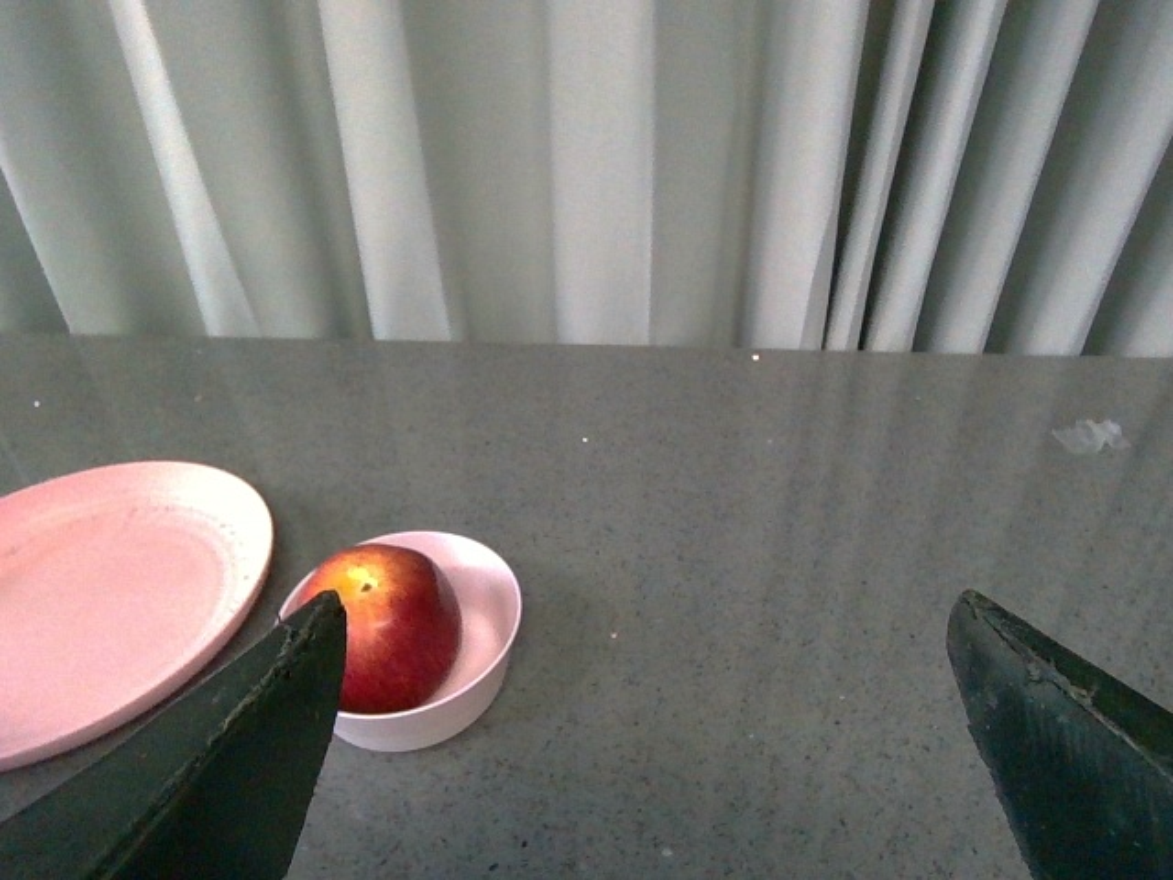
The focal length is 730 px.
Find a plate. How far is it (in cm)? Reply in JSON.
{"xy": [109, 589], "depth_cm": 43.5}
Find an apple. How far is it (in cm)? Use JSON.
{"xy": [383, 626], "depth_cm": 33.0}
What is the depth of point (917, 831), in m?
0.32
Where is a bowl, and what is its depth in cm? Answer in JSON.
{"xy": [481, 607], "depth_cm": 40.2}
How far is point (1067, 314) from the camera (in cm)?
65.6
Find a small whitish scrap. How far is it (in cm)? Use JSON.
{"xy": [1093, 435], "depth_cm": 58.2}
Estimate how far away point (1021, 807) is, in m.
0.09
